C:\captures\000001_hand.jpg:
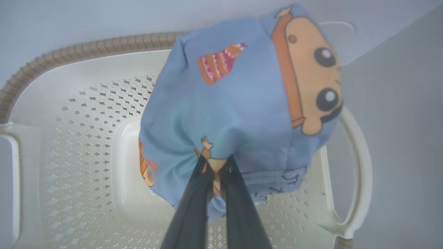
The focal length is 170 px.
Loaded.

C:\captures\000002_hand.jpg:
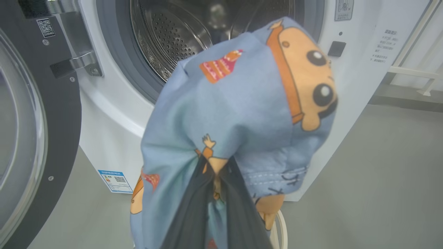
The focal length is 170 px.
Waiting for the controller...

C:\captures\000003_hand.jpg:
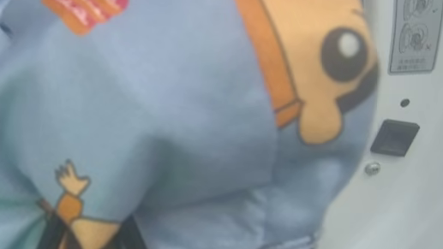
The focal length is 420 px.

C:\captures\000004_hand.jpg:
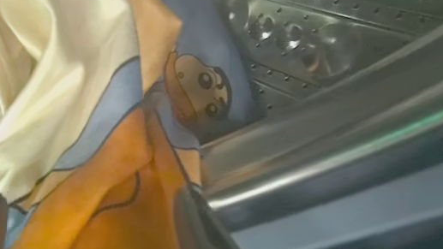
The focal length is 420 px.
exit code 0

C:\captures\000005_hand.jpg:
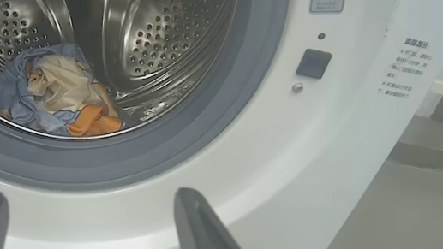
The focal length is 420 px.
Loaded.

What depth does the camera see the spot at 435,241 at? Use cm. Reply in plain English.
It's 103.4 centimeters away.
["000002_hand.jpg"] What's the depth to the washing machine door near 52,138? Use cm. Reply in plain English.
21.7 centimeters or so.
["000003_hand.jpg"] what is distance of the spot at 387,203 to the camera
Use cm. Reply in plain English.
Somewhere near 29.5 centimeters.
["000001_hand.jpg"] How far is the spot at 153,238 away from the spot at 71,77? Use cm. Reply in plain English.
That's roughly 22.0 centimeters.
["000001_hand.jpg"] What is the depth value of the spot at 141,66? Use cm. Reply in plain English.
Estimated at 15.7 centimeters.
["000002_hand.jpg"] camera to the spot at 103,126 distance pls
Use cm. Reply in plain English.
Approximately 32.8 centimeters.
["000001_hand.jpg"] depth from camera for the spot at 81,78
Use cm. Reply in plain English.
Maybe 15.3 centimeters.
